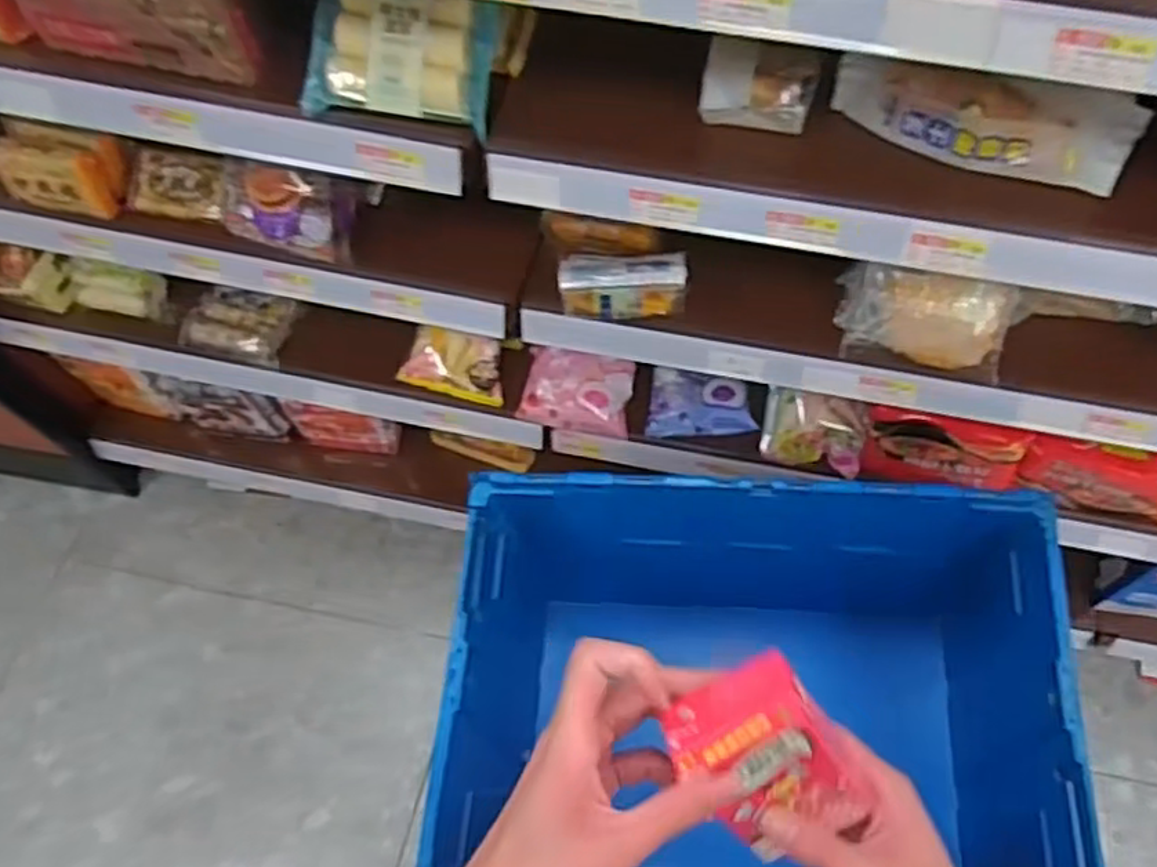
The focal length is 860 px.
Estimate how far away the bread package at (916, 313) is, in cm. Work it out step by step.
Opposite edges: (842, 291), (1020, 320)
True span ≈ 18.8 cm
Span in pixels = √((1020 − 842)² + (320 − 291)²) = 180 px
Depth = focal length × true span ÷ span in pixels = 860 × 18.8 ÷ 180 = 89.8 cm
